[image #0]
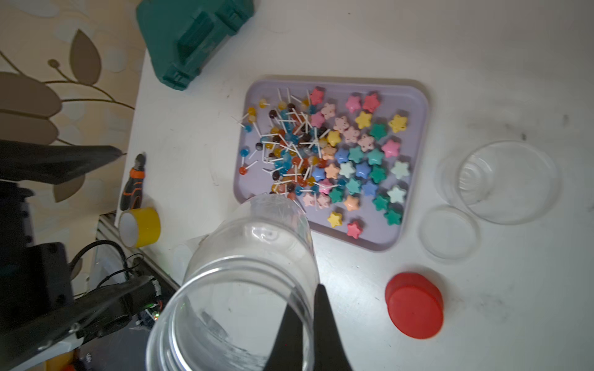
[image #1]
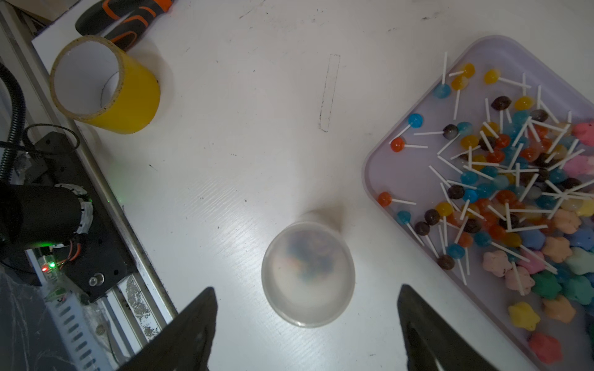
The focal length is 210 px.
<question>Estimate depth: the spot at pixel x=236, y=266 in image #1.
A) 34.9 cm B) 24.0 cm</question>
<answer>B</answer>
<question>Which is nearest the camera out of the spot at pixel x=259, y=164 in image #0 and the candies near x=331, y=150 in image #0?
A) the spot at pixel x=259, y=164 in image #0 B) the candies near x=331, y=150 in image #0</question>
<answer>B</answer>
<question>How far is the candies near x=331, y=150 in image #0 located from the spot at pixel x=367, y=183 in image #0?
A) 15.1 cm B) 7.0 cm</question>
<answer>B</answer>
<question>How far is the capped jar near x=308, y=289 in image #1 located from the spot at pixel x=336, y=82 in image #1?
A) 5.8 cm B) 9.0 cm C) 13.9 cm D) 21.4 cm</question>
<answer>D</answer>
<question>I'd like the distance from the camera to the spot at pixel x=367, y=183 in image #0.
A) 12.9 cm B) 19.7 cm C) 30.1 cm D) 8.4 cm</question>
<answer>C</answer>
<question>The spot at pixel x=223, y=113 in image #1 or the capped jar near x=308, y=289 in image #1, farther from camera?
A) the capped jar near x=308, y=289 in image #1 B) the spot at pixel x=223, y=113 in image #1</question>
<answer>B</answer>
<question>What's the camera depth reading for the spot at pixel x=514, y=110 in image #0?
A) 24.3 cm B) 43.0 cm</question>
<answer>A</answer>
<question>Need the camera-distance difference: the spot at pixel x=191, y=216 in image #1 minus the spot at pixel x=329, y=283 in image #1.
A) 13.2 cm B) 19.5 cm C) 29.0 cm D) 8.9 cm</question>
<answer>A</answer>
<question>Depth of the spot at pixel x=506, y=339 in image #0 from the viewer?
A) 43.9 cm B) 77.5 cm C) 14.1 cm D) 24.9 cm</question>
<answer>D</answer>
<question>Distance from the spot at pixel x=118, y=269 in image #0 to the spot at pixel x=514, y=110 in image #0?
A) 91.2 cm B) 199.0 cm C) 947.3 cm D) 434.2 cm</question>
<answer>A</answer>
